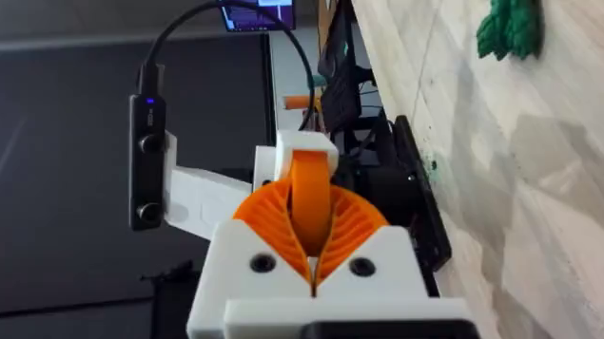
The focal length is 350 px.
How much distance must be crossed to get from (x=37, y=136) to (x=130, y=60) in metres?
0.751

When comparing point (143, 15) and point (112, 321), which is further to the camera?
point (143, 15)

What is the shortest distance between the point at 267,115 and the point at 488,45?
6.793 feet

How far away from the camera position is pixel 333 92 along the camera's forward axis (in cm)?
95.5

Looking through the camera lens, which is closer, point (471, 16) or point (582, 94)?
point (582, 94)

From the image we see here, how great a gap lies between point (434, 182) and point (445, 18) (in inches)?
6.86

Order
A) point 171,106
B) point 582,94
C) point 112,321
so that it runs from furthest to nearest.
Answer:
point 171,106 > point 112,321 > point 582,94

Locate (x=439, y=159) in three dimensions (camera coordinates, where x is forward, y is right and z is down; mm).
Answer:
(377, 150, -11)

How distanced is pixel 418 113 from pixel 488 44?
0.658 ft

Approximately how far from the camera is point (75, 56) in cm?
236.5

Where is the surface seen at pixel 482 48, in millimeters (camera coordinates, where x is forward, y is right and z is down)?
(230, 121, -81)

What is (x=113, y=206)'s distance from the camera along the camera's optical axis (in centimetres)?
208.2

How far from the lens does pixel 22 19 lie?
2.218 metres

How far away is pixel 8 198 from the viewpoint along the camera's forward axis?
2.101 m

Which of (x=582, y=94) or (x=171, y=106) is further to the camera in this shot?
(x=171, y=106)

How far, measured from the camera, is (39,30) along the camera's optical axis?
2.312m

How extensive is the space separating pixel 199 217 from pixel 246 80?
6.981ft

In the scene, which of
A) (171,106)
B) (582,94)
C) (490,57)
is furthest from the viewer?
(171,106)

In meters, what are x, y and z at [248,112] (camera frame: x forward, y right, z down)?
(2.254, -0.344, -0.370)

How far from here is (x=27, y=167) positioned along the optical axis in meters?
2.151

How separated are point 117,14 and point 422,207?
8.193 ft

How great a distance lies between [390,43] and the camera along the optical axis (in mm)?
508

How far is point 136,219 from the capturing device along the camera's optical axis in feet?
1.010
